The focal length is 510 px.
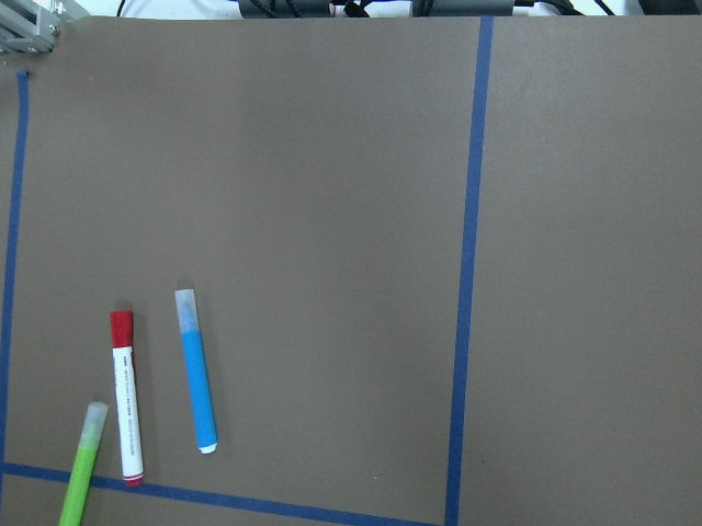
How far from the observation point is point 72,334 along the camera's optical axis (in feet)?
1.450

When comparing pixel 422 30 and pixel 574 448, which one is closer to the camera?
pixel 574 448

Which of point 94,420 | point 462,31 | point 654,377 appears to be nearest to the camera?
point 654,377

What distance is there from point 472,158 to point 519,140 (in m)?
0.038

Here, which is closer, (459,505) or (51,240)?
(459,505)

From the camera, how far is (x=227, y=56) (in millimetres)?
429

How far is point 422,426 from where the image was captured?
15.47 inches

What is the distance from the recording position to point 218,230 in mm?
425

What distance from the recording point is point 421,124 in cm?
40.2

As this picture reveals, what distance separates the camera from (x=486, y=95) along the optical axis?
0.395 m

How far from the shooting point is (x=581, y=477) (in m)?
0.374

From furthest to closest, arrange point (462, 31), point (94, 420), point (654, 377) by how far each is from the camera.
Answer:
1. point (94, 420)
2. point (462, 31)
3. point (654, 377)

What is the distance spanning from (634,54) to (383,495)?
1.274ft

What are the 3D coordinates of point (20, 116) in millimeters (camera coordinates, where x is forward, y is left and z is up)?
(457, 300, 131)

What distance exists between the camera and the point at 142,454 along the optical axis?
1.406ft

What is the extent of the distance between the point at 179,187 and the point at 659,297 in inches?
15.28

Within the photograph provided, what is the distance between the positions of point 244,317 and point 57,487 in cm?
22.6

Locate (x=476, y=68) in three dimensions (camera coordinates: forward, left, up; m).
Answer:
(0.397, -0.098, 0.151)

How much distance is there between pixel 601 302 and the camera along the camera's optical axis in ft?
1.235

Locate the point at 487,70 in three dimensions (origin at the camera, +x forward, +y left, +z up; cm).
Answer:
(39.5, -10.6, 14.9)

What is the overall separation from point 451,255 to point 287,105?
0.598ft

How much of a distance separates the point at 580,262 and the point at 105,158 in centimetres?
40.3
